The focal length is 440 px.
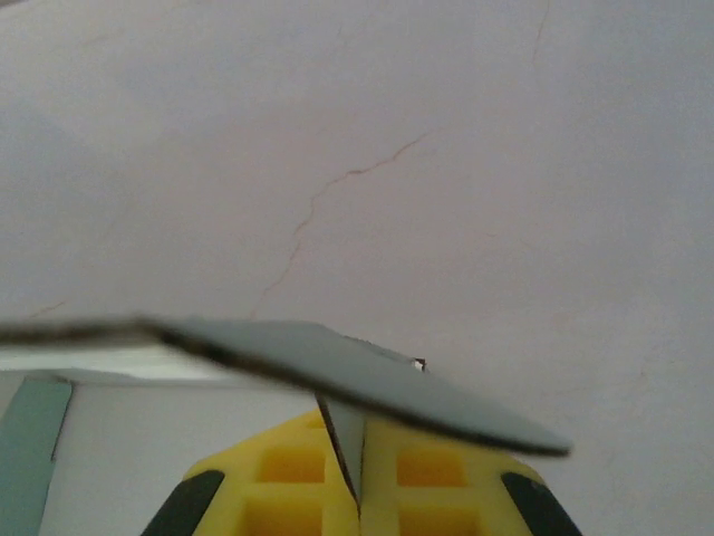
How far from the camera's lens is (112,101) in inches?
12.14

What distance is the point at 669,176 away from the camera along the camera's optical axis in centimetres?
19.9

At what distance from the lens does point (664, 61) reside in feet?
0.71

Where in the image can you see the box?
(368, 380)

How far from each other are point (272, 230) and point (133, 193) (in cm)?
10.4

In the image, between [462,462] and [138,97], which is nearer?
[462,462]

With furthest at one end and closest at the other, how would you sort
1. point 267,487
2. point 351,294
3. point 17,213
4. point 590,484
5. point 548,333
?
point 17,213
point 351,294
point 548,333
point 590,484
point 267,487

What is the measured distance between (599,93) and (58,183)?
33.5 cm

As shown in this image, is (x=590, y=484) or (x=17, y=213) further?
(x=17, y=213)

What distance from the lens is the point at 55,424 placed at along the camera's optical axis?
0.23m

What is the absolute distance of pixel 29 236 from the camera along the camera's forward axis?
285mm

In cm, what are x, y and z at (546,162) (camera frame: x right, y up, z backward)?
(9.5, 5.2, -21.6)

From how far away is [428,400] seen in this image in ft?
0.62

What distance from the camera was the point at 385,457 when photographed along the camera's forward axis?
69 millimetres

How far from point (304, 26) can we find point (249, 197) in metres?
0.13

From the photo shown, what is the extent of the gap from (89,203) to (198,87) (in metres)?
0.10

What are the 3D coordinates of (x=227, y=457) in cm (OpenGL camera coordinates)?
(-2.0, -3.0, -6.8)

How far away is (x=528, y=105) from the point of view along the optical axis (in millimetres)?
228
